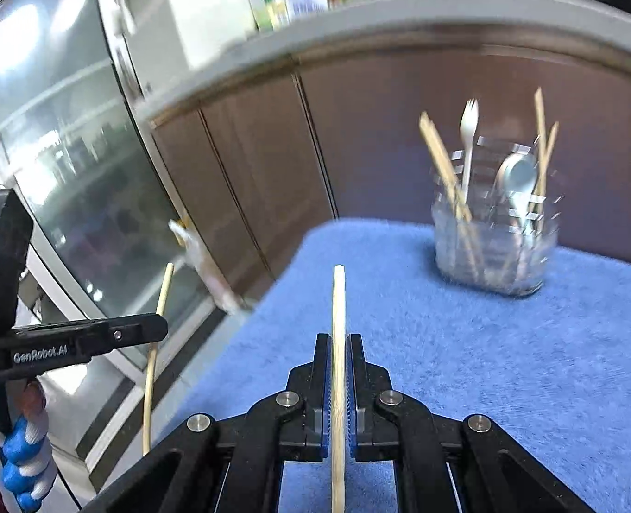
How far would I have to move to get from the blue towel at column 539, row 346 to the utensil holder at column 493, row 249 in a straight line?
Answer: About 0.115m
How far would I have to move to get from the spot at column 157, row 410 to the spot at column 218, row 189 in a straight line?
Answer: About 0.798m
How far would I have to move to get from the spot at column 394, row 75 to the spot at column 366, row 281 in a straight line?
Answer: About 0.266m
How far would I have to move to get from the spot at column 312, row 28 to the spot at column 267, row 406 in a straight line?
Answer: About 0.402m
camera to the blue towel at column 539, row 346 distance pls
Answer: About 0.210m
Please tell me the depth of the utensil holder at column 493, row 249 as seen from the camera.
Answer: About 0.255m
